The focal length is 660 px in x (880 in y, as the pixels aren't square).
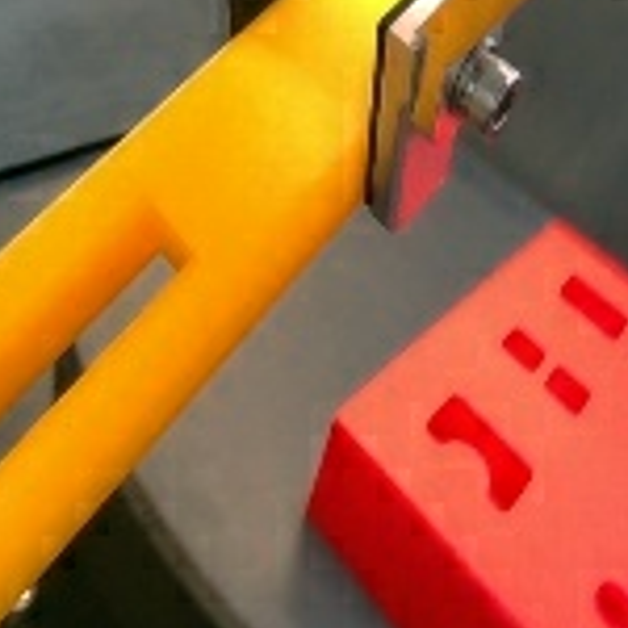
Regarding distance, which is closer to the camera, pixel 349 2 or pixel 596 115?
pixel 349 2

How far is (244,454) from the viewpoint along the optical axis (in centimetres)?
31.3

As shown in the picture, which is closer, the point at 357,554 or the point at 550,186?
the point at 357,554

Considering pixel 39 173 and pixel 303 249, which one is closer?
pixel 303 249

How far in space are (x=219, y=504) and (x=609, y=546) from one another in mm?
161

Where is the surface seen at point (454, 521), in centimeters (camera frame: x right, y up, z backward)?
(5.3, -5.9, -25.6)

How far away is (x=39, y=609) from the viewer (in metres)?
0.24

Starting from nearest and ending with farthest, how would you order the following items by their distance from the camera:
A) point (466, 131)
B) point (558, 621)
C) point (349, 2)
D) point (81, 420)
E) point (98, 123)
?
point (81, 420) < point (349, 2) < point (558, 621) < point (98, 123) < point (466, 131)

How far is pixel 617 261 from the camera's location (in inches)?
20.06

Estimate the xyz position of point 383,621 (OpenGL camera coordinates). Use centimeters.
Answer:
(2.9, -9.6, -28.2)

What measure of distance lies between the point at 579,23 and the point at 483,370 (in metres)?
0.29

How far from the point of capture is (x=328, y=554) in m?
0.29

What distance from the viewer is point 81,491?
110 millimetres

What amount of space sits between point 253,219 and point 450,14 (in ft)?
0.14

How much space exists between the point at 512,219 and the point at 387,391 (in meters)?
0.27

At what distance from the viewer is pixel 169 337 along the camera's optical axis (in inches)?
4.48

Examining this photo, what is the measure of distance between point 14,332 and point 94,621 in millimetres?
156

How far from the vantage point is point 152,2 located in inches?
17.91

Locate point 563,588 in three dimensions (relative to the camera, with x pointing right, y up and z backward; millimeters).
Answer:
(93, -76, -252)

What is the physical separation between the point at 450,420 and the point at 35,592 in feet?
0.58

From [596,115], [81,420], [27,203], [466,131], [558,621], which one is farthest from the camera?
[466,131]

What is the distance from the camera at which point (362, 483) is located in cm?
27.1

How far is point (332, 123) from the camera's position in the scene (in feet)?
0.42
